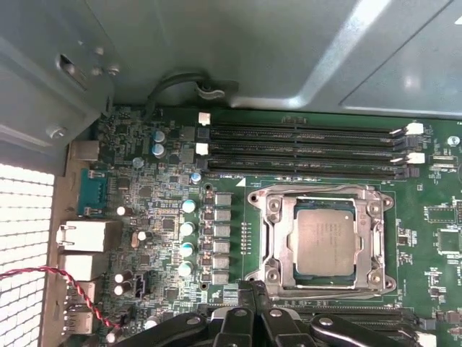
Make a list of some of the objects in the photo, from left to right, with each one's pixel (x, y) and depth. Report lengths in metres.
silver cylindrical capacitor: [115, 334], 0.176 m
silver cylindrical capacitor: [121, 211], 0.183 m
silver cylindrical capacitor: [124, 287], 0.178 m
silver cylindrical capacitor: [125, 275], 0.182 m
silver cylindrical capacitor: [142, 236], 0.182 m
silver cylindrical capacitor: [151, 321], 0.181 m
silver cylindrical capacitor: [159, 151], 0.193 m
silver cylindrical capacitor: [159, 136], 0.194 m
black cable: [171, 81], 0.160 m
green computer motherboard: [180, 182], 0.196 m
silver cylindrical capacitor: [185, 269], 0.184 m
silver cylindrical capacitor: [186, 229], 0.187 m
silver cylindrical capacitor: [186, 249], 0.185 m
silver cylindrical capacitor: [188, 206], 0.189 m
black RAM slot: [224, 163], 0.201 m
black RAM slot: [245, 148], 0.201 m
metal CPU socket bracket: [276, 203], 0.193 m
black RAM slot: [382, 131], 0.204 m

